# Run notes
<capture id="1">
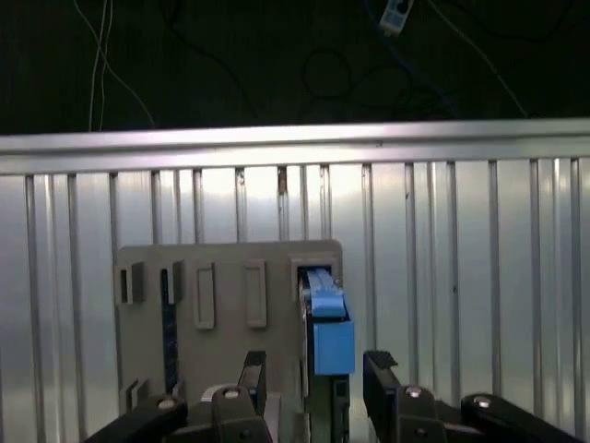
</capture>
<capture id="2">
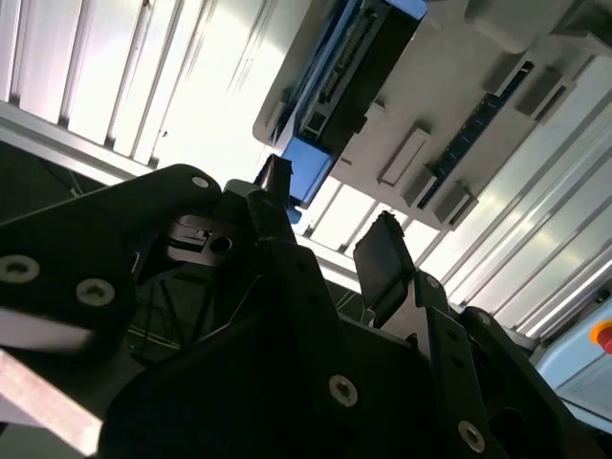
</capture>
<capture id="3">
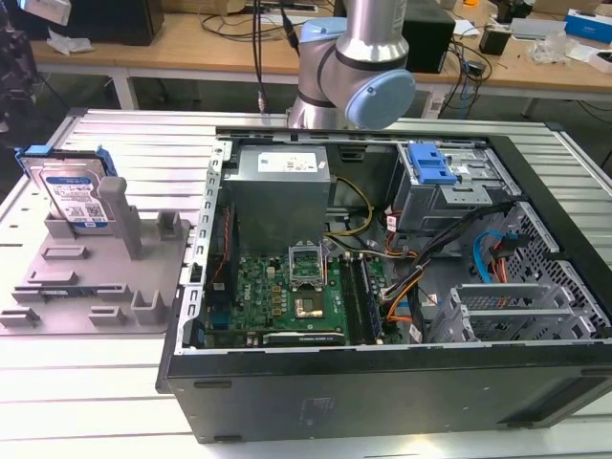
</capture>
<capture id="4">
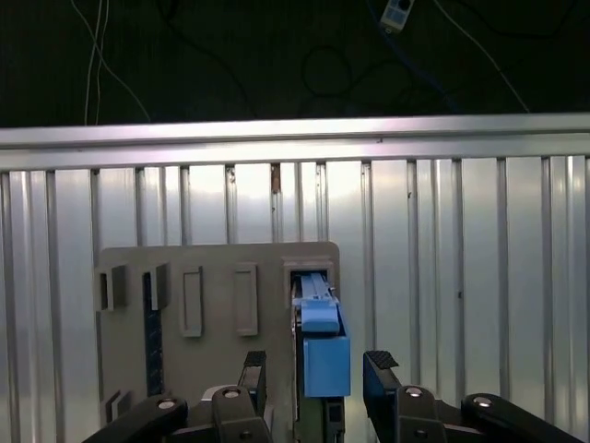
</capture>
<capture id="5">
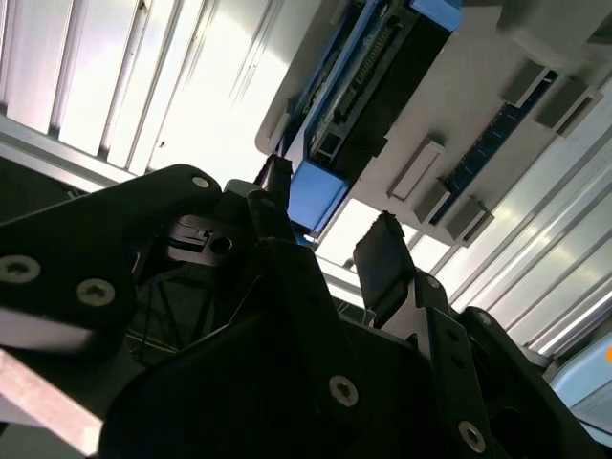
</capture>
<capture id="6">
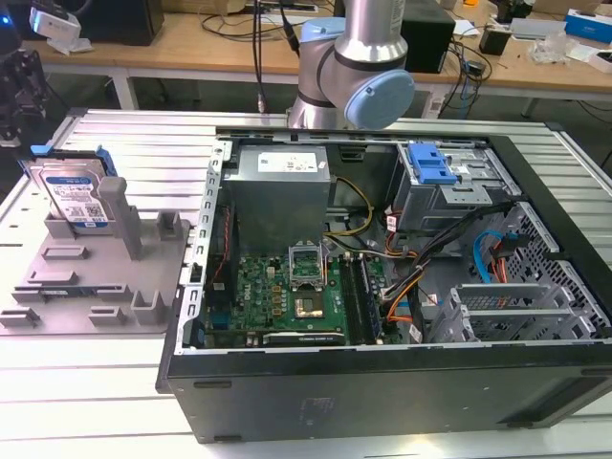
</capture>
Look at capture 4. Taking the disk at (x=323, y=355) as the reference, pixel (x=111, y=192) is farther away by 6.3 inches.
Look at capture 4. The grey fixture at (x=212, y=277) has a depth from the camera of 12.3 inches.
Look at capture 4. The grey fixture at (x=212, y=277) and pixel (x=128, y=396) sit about 5.0 inches from each other.
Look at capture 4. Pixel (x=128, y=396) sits 12.3 inches from the camera.
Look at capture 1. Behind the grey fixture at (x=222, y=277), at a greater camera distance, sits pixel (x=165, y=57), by 32.9 inches.
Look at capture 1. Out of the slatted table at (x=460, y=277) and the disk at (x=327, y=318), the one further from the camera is the slatted table.
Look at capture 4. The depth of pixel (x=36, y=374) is 12.7 inches.
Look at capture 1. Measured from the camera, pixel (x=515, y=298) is 13.6 inches away.
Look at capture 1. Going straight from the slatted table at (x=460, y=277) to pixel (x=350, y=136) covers 6.7 inches.
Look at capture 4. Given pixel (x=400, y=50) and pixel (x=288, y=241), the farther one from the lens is pixel (x=400, y=50).
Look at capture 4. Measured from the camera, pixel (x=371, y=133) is 12.6 inches away.
